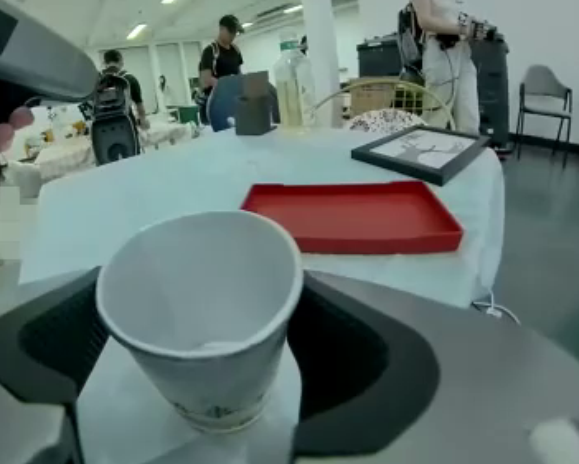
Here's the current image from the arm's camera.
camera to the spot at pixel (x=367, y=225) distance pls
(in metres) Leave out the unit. 0.248
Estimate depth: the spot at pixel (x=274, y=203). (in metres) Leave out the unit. 0.285
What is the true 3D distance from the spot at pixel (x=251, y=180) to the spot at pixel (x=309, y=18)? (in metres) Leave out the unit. 2.674
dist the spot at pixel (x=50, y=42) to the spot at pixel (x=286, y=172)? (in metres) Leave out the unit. 0.333
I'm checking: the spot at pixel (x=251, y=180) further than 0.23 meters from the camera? yep
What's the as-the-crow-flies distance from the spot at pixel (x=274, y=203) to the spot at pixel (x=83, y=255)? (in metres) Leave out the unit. 0.215
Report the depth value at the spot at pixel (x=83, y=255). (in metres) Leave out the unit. 0.203
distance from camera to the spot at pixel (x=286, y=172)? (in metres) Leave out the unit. 0.371
